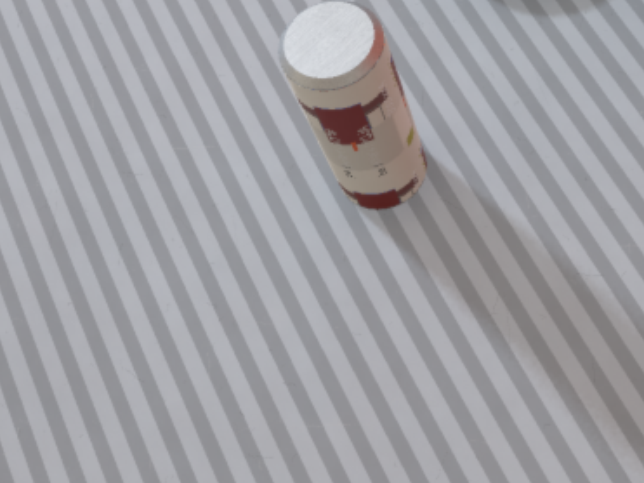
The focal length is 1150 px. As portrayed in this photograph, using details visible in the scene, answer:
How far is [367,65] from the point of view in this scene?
1.822 feet

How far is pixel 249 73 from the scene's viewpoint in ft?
2.416

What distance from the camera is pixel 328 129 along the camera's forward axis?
1.945 ft

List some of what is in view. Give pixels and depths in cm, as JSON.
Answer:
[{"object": "can", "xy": [354, 101], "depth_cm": 56.8}]

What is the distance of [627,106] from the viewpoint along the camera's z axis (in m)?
0.660

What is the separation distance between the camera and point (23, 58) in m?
0.785

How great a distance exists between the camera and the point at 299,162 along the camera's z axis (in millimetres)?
699
